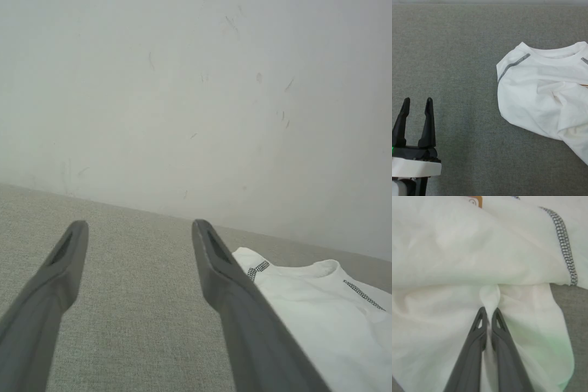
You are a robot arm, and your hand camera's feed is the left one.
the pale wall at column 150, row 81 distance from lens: 474 millimeters.
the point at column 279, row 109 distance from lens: 557 millimeters.
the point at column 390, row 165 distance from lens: 686 millimeters.
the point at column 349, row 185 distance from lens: 688 millimeters.
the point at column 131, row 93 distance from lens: 476 millimeters.
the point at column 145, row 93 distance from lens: 482 millimeters.
